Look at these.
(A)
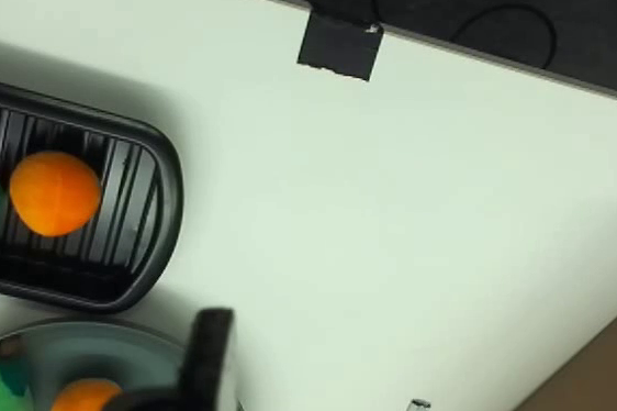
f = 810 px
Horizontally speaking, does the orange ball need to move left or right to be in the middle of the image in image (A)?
Right.
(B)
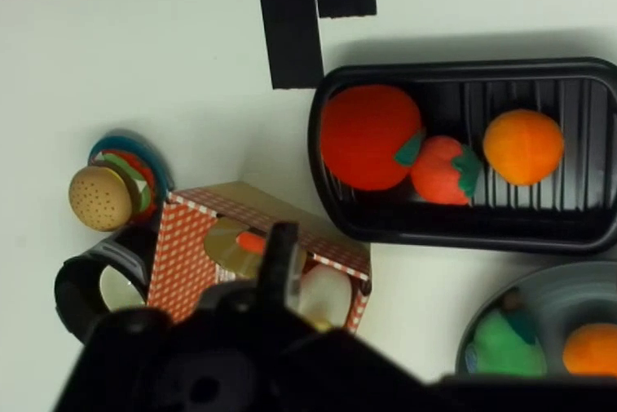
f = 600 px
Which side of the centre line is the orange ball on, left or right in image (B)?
Right.
